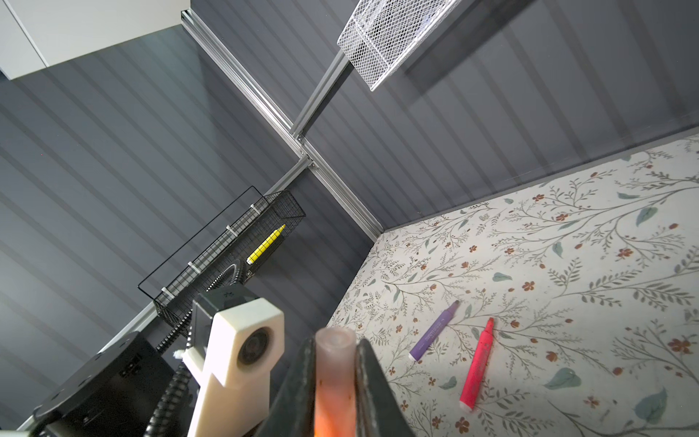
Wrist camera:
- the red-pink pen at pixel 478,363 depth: 0.321 metres.
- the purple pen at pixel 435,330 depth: 0.412 metres.
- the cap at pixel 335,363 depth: 0.078 metres.
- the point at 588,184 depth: 0.404 metres.
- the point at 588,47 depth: 0.373 metres.
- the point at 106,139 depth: 0.609 metres.
